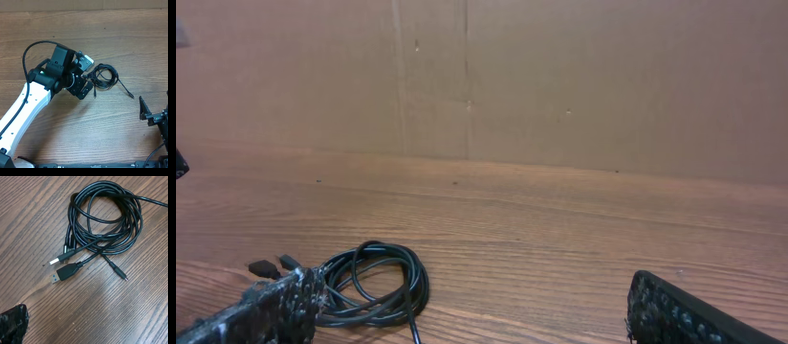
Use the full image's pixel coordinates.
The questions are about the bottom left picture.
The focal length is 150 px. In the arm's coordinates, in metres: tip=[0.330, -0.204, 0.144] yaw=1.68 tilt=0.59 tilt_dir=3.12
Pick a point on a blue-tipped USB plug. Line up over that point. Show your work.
Blue-tipped USB plug: pixel (64, 273)
Where the gripper would land: (95, 293)
Error right in the picture: about -0.043 m
Error up in the picture: about 0.030 m
Picture right, in the arm's axes = (cos(yaw), sin(yaw)) = (cos(1.68), sin(1.68)) = (-0.109, 0.994)
Picture up, in the arm's axes = (-sin(yaw), cos(yaw)) = (-0.994, -0.109)
Move = error right * picture right + error up * picture up = -0.043 * (-0.109, 0.994) + 0.030 * (-0.994, -0.109) = (-0.025, -0.046) m
Goal = tip + move = (0.330, -0.204) + (-0.025, -0.046) = (0.305, -0.250) m
Length of the move = sqrt((-0.025)^2 + (-0.046)^2) = 0.052 m
Lined up before the move (within 0.02 m)? 0.052 >= 0.02, so no
